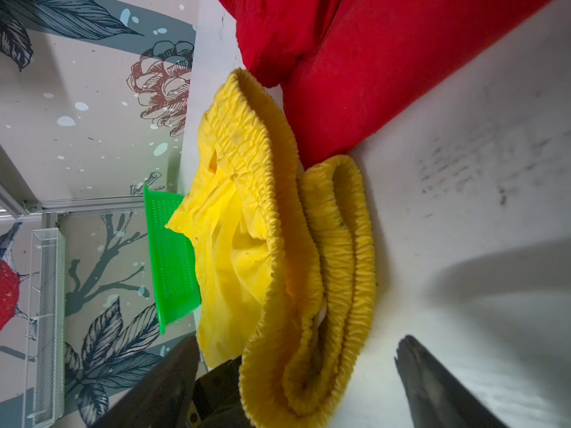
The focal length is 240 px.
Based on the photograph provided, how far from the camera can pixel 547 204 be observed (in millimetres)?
71

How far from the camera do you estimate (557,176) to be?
0.07 metres

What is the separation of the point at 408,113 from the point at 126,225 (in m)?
0.99

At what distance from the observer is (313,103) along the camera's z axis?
13.7 centimetres

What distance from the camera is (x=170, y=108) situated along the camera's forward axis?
610mm

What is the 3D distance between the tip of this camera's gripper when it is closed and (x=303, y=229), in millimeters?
56

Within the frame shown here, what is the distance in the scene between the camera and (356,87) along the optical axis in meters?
0.11

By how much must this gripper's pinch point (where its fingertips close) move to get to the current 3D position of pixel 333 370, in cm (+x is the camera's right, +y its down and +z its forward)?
(2.2, 3.0, 3.4)

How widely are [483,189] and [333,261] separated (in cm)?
7.4

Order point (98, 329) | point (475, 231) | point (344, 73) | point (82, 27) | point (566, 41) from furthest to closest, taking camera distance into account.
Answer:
point (98, 329)
point (82, 27)
point (344, 73)
point (475, 231)
point (566, 41)

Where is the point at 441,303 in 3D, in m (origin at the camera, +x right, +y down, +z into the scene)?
(0.070, 0.038, 0.104)

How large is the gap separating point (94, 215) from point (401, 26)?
1.04 meters

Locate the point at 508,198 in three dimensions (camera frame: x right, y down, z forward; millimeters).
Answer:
(79, -5, 80)

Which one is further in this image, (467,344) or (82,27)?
(82,27)

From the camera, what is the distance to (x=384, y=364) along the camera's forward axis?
13.6cm

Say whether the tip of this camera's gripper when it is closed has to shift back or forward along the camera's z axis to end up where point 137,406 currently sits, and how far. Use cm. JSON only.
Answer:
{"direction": "back", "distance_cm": 3.1}

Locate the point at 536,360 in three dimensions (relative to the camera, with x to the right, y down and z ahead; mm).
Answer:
(86, 47, 78)

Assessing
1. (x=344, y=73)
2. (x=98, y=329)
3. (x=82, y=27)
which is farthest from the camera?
(x=98, y=329)

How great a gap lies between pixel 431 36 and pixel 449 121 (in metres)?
0.03

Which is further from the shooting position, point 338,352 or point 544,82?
point 338,352

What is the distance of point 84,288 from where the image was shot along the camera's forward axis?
774mm

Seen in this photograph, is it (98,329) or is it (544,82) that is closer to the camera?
(544,82)

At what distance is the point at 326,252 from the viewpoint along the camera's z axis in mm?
134

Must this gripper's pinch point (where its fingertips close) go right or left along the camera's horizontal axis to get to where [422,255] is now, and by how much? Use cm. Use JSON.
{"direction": "right", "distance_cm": 6.0}

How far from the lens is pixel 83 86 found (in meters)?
0.52

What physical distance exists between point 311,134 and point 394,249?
0.256ft

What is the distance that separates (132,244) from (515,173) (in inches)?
39.57
